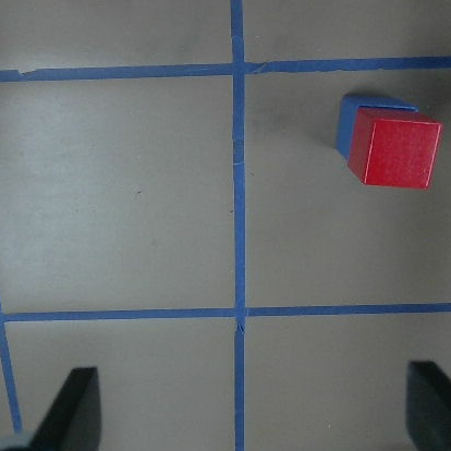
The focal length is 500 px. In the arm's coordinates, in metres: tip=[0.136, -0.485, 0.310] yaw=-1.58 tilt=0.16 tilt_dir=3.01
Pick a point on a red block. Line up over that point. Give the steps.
Red block: at (395, 141)
Spot straight below the gripper: (232, 171)
Offset right in the image ≈ 0.115 m
Offset up in the image ≈ 0.041 m
Image right, in the arm's axes = (cos(yaw), sin(yaw)) = (cos(-1.58), sin(-1.58)) = (-0.009, -1.000)
Image up, in the arm's axes = (-sin(yaw), cos(yaw)) = (1.000, -0.009)
Move = offset right × image right + offset up × image up = 0.115 × (-0.009, -1.000) + 0.041 × (1.000, -0.009) = (0.040, -0.115) m
New position = tip + move = (0.136, -0.485) + (0.040, -0.115) = (0.176, -0.600) m
Distance to move = √(0.040² + (-0.115)²) = 0.122 m
Lined up to begin with (within 0.02 m)? 0.122 ≥ 0.02, so no
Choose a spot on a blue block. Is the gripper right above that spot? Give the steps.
Blue block: at (352, 102)
Spot straight below the gripper: (232, 171)
Offset right in the image ≈ 0.098 m
Offset up in the image ≈ 0.064 m
Image right, in the arm's axes = (cos(yaw), sin(yaw)) = (cos(-1.58), sin(-1.58)) = (-0.009, -1.000)
Image up, in the arm's axes = (-sin(yaw), cos(yaw)) = (1.000, -0.009)
Move = offset right × image right + offset up × image up = 0.098 × (-0.009, -1.000) + 0.064 × (1.000, -0.009) = (0.063, -0.099) m
New position = tip + move = (0.136, -0.485) + (0.063, -0.099) = (0.199, -0.584) m
Distance to move = √(0.063² + (-0.099)²) = 0.117 m
Lined up (within 0.02 m)? 0.117 ≥ 0.02, so no
